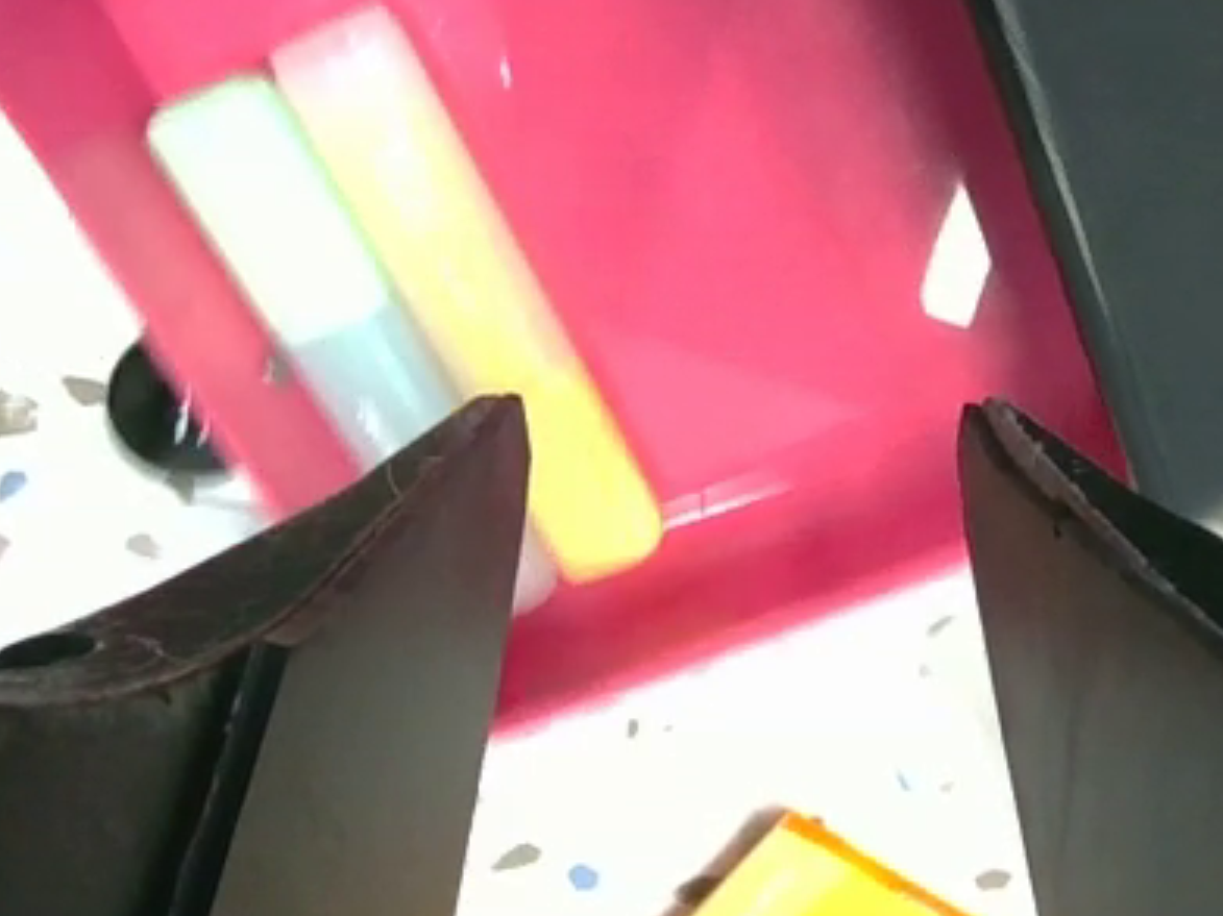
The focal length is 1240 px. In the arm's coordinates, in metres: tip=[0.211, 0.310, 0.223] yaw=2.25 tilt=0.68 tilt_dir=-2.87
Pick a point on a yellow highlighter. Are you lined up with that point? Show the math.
Yellow highlighter: at (461, 289)
Going straight down, the gripper lands at: (595, 253)
Gap right in the image ≈ -0.025 m
Gap up in the image ≈ -0.004 m
Image right, in the arm's axes = (cos(yaw), sin(yaw)) = (cos(2.25), sin(2.25)) = (-0.628, 0.778)
Image up, in the arm's axes = (-sin(yaw), cos(yaw)) = (-0.778, -0.628)
Move = gap right × image right + gap up × image up = -0.025 × (-0.628, 0.778) + (-0.004) × (-0.778, -0.628) = (0.019, -0.017) m
Goal = tip + move = (0.211, 0.310) + (0.019, -0.017) = (0.230, 0.293) m
Distance to move = √(0.019² + (-0.017)²) = 0.025 m
Lined up (within 0.02 m)? 0.025 ≥ 0.02, so no
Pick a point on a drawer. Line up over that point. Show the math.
Drawer: at (727, 39)
Going straight down, the gripper lands at: (595, 253)
Gap right in the image ≈ 0.022 m
Gap up in the image ≈ 0.040 m
Image right, in the arm's axes = (cos(yaw), sin(yaw)) = (cos(2.25), sin(2.25)) = (-0.628, 0.778)
Image up, in the arm's axes = (-sin(yaw), cos(yaw)) = (-0.778, -0.628)
Move = gap right × image right + gap up × image up = 0.022 × (-0.628, 0.778) + 0.040 × (-0.778, -0.628) = (-0.045, -0.008) m
Goal = tip + move = (0.211, 0.310) + (-0.045, -0.008) = (0.166, 0.302) m
Distance to move = √((-0.045)² + (-0.008)²) = 0.046 m
Lined up to begin with (within 0.02 m)? 0.046 ≥ 0.02, so no
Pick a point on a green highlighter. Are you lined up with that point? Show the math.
Green highlighter: at (304, 273)
Going straight down, the gripper lands at: (595, 253)
Gap right in the image ≈ -0.052 m
Gap up in the image ≈ 0.001 m
Image right, in the arm's axes = (cos(yaw), sin(yaw)) = (cos(2.25), sin(2.25)) = (-0.628, 0.778)
Image up, in the arm's axes = (-sin(yaw), cos(yaw)) = (-0.778, -0.628)
Move = gap right × image right + gap up × image up = -0.052 × (-0.628, 0.778) + 0.001 × (-0.778, -0.628) = (0.032, -0.041) m
Goal = tip + move = (0.211, 0.310) + (0.032, -0.041) = (0.243, 0.269) m
Distance to move = √(0.032² + (-0.041)²) = 0.052 m
Lined up (within 0.02 m)? 0.052 ≥ 0.02, so no
